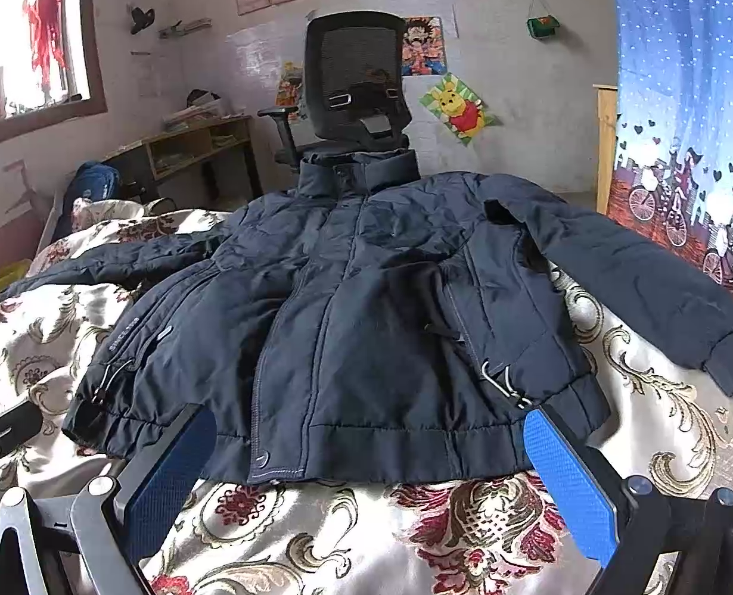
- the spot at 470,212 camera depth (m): 0.47
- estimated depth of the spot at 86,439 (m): 0.23
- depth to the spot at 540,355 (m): 0.22
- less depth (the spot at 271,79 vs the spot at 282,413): spot at 282,413
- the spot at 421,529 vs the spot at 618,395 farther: spot at 618,395
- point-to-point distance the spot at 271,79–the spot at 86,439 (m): 2.07
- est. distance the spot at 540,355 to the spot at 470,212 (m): 0.29
